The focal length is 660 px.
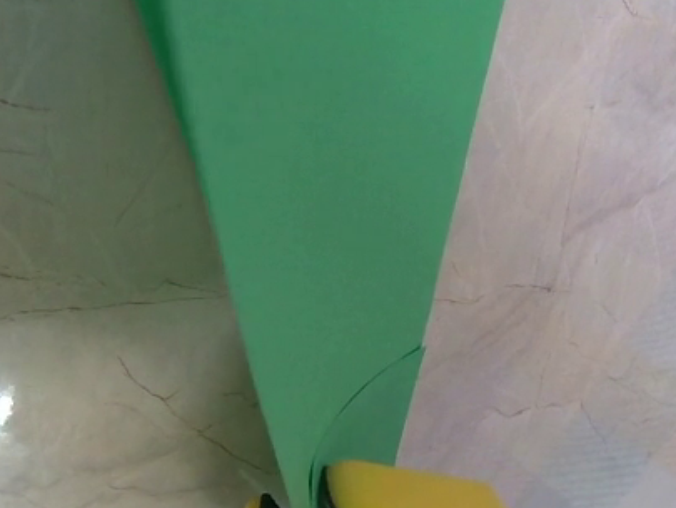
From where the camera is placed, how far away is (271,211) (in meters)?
0.124

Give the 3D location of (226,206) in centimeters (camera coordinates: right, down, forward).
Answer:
(-2.0, -0.8, 11.8)

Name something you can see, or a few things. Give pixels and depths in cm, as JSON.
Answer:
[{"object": "slim green paper plane", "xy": [332, 159], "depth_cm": 12.9}]

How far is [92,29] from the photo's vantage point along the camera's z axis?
9.3 cm

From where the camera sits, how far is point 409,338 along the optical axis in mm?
168

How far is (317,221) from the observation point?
132 millimetres

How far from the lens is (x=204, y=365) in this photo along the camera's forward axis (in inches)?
5.22

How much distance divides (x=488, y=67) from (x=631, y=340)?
0.570 feet

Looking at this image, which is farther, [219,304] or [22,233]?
[219,304]

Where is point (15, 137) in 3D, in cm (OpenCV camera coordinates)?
(-4.6, -1.6, 9.2)

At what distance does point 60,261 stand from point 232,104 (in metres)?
0.038

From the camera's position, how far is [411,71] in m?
0.133

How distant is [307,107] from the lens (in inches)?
4.76

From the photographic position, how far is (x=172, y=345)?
0.125 metres

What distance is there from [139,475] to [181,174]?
0.066 metres

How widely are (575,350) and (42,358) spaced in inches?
7.64

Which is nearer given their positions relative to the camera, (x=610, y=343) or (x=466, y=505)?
(x=466, y=505)

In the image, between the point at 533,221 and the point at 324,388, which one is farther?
the point at 533,221
